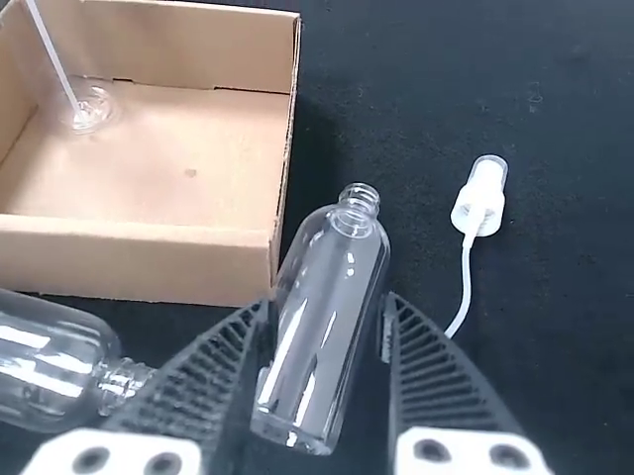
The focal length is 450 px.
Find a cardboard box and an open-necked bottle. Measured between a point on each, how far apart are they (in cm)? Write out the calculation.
Cardboard box: at (149, 256), depth ≈ 15.8 cm
Open-necked bottle: at (323, 316), depth ≈ 16.2 cm
Difference across the image ≈ 6.5 cm
Depth difference = 16.2 - 15.8 = 0.4 cm
Straight-line distance = √(difference across the image² + depth difference²) = √(6.5² + 0.4²) = 6.5 cm
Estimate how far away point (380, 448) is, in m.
0.169
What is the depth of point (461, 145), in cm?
26.2
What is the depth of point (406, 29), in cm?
32.8
